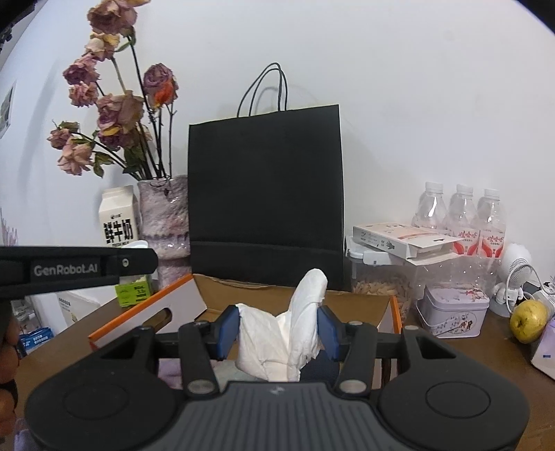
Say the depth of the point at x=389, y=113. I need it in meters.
The depth is 0.375 meters.

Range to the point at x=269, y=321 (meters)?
About 0.133 meters.

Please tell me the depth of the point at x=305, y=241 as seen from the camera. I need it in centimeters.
About 36.1 centimeters from the camera.

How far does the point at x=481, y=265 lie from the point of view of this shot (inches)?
13.7 inches.

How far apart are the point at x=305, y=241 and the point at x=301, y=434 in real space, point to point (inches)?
About 12.8 inches.

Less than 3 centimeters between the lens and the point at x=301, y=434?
no

